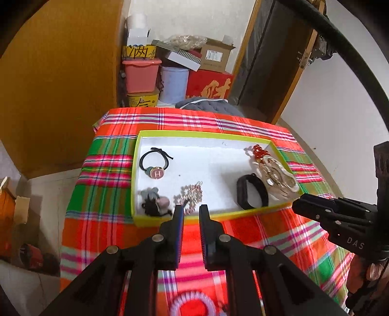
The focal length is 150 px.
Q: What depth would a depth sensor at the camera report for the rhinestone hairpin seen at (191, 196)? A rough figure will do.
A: About 208 millimeters
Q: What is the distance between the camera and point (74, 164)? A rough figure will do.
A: About 677 millimeters
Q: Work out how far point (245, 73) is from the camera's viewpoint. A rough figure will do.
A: About 1426 millimeters
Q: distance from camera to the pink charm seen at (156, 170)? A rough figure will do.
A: About 205 millimeters
